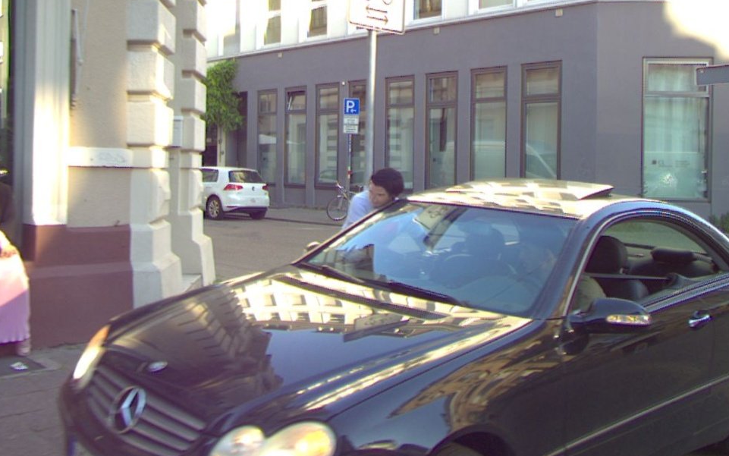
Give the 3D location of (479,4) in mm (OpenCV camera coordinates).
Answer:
(2965, -5637, 19905)

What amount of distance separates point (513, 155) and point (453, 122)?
2.46 metres

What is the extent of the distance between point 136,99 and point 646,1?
14.8 metres

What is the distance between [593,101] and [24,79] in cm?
1511

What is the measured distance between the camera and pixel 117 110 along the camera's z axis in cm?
590

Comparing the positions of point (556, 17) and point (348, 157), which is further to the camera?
point (348, 157)

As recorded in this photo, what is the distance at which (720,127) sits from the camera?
18.0m

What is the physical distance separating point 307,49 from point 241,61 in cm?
338

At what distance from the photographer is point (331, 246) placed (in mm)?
4048

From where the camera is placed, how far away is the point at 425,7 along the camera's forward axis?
2599cm

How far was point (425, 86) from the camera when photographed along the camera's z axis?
20972mm

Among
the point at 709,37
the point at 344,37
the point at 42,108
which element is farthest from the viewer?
the point at 344,37

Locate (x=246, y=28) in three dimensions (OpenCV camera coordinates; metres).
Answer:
(-4.20, -6.78, 25.94)

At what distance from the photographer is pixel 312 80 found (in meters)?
23.9

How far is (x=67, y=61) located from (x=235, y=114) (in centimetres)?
2138

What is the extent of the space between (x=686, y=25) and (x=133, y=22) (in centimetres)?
1519

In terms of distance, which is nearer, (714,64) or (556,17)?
(714,64)

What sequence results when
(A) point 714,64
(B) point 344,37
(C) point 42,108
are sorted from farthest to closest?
(B) point 344,37 → (A) point 714,64 → (C) point 42,108

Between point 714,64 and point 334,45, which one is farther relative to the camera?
point 334,45

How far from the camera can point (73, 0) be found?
18.0 ft

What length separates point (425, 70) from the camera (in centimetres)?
2094

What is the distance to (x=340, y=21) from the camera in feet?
75.1

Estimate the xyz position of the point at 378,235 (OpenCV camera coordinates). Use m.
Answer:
(0.07, 0.04, 4.62)
